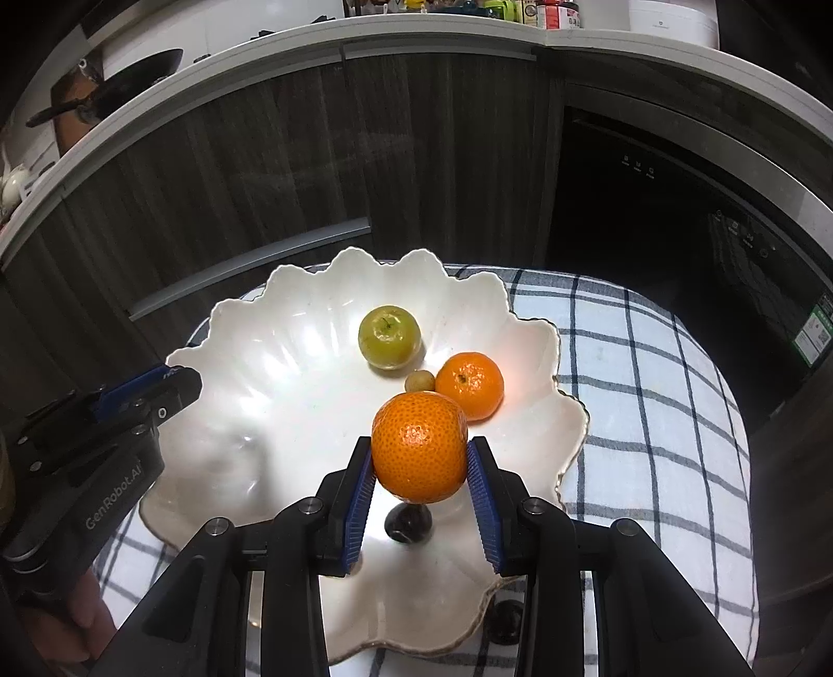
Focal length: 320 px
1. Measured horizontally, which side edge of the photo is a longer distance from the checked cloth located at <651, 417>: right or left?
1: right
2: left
2
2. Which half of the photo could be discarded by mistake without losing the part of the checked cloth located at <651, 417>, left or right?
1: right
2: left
2
